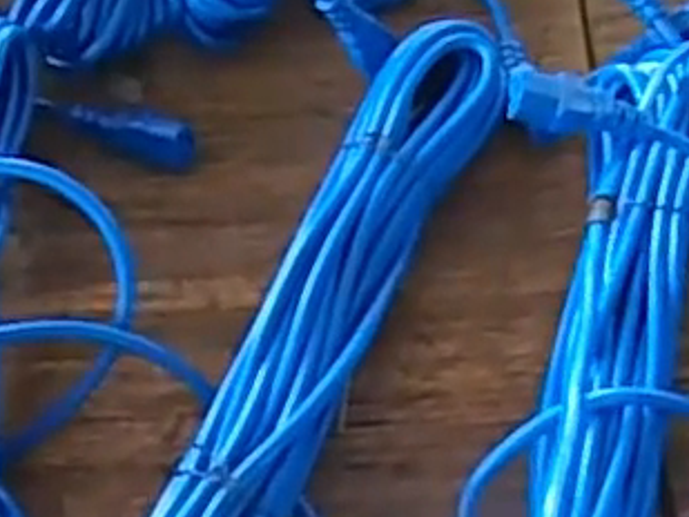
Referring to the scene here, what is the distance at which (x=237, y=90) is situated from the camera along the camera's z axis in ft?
2.279

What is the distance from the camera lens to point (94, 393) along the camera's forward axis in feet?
1.976

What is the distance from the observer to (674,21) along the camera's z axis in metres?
0.680

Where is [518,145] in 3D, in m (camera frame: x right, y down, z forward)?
(0.087, -0.056, 0.651)

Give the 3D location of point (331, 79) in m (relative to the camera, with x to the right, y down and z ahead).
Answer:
(-0.007, -0.095, 0.688)

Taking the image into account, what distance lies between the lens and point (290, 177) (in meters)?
0.669

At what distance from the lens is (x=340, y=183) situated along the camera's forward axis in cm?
59.9

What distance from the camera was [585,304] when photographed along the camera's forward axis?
56.7cm

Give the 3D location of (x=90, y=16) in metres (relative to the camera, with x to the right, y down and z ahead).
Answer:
(-0.127, -0.122, 0.664)

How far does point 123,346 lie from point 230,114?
0.153 metres

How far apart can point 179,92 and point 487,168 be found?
0.560ft

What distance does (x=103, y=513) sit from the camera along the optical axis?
0.586m

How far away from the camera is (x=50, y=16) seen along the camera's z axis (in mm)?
660

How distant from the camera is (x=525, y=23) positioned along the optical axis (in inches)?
28.10
